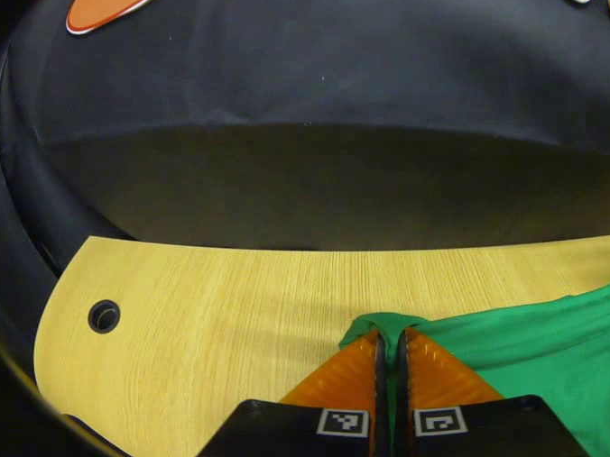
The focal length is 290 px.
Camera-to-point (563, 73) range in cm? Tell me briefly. Somewhere near 14.2 cm.
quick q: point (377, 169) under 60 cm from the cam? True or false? True.
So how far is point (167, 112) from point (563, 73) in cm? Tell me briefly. About 37.2 cm.
